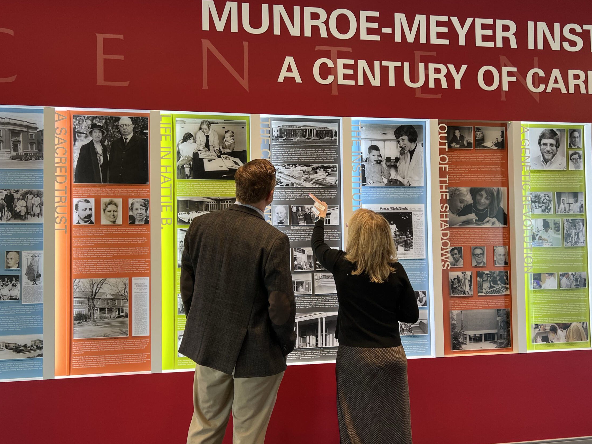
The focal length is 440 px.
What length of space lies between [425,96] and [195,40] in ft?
5.44

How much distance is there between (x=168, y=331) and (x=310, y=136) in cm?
166

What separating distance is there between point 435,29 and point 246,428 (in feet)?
9.64

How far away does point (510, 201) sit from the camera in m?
3.22

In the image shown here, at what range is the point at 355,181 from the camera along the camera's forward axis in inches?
122

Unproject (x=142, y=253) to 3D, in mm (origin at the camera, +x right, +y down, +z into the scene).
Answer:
(-1013, 207, 2938)

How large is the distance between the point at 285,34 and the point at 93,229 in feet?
6.06

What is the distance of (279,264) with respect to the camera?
82.4 inches

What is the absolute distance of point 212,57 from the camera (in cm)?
297

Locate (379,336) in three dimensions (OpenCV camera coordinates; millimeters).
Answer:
(448, 613, 2312)

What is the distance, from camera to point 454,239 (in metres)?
3.19

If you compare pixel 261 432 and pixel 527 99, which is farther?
pixel 527 99

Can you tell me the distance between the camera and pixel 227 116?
3.02 metres

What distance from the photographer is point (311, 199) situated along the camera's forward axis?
10.1 feet

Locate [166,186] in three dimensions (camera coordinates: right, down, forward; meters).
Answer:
(-0.87, -0.24, 2.97)

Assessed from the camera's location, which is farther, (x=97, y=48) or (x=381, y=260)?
(x=97, y=48)

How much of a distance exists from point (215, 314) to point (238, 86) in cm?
161

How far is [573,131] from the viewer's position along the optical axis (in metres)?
3.33

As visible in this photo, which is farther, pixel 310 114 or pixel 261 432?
pixel 310 114

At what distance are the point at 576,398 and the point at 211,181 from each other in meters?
3.12

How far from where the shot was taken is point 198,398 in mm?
2245
